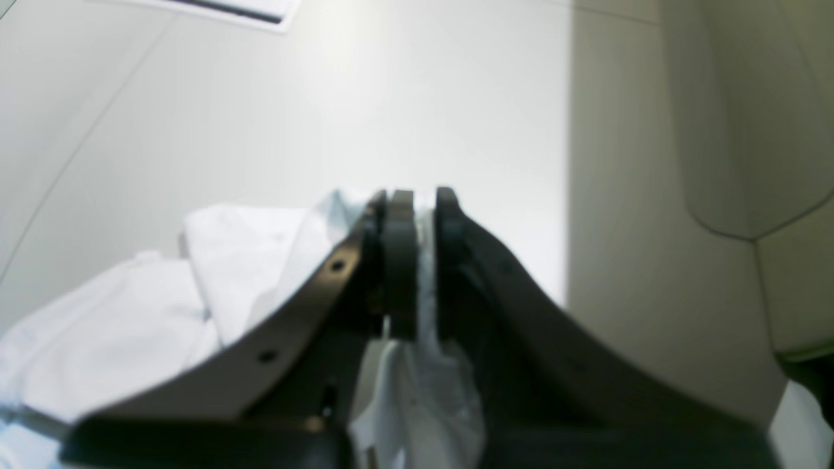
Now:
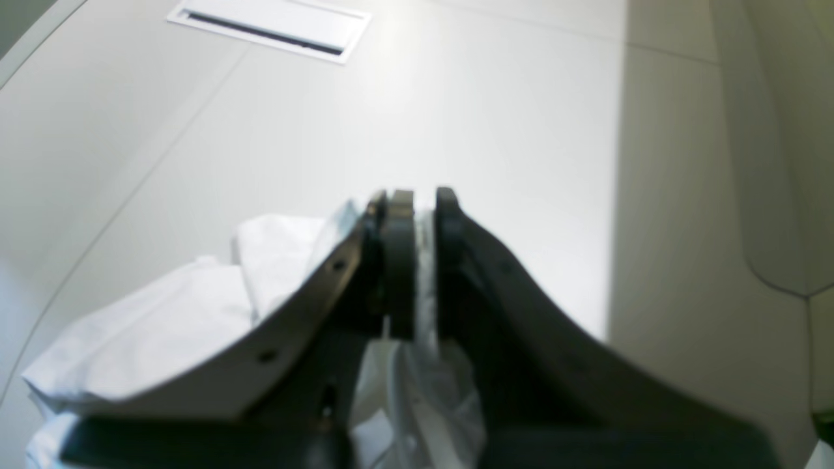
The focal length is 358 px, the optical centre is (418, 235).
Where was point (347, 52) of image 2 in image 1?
[287, 20]
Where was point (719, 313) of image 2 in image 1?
[670, 262]
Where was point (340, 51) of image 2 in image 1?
[279, 19]
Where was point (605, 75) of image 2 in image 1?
[554, 39]
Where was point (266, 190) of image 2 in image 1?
[209, 173]
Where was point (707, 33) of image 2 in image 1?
out of view
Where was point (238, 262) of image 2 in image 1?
[187, 256]
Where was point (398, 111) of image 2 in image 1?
[348, 82]
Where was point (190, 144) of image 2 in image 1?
[117, 127]
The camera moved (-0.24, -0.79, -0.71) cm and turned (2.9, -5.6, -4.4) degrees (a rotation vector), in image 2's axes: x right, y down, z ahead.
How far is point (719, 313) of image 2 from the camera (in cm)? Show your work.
Same point in image 1: (670, 262)
Lens distortion: small
Without the rotation = (670, 262) rotated by (-2.9, 5.6, 4.4) degrees = (724, 306)
Shift in y = 306 - 313 = -7 px, too small to triangulate
Depth by eye ≈ 28.6 cm
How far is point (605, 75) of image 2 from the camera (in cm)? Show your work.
Same point in image 1: (554, 39)
Lens distortion: small
Without the rotation = (554, 39) rotated by (-2.9, 5.6, 4.4) degrees = (606, 66)
Shift in y = 66 - 75 = -9 px, too small to triangulate
Depth by eye ≈ 41.3 cm
